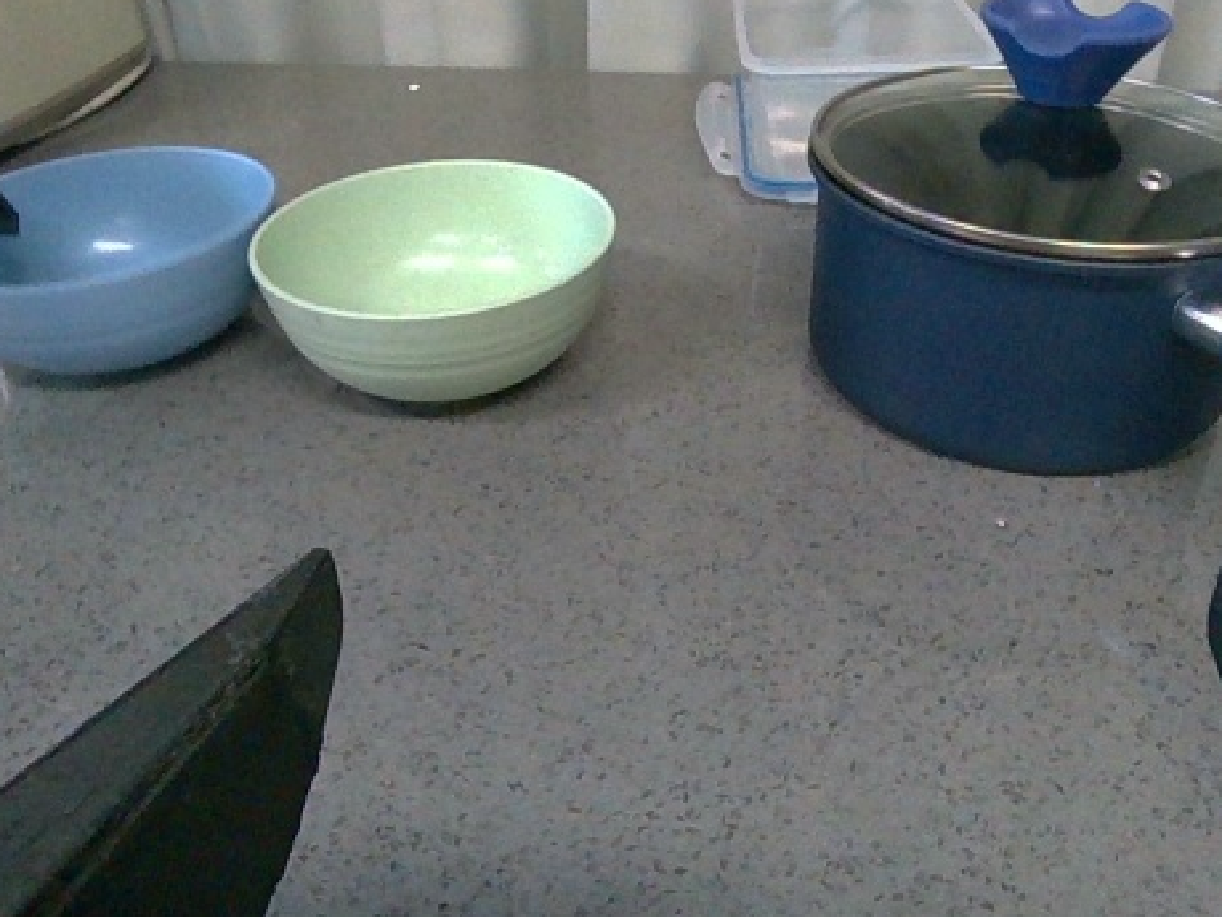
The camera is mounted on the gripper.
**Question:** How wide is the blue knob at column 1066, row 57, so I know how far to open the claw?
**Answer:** about 46 millimetres

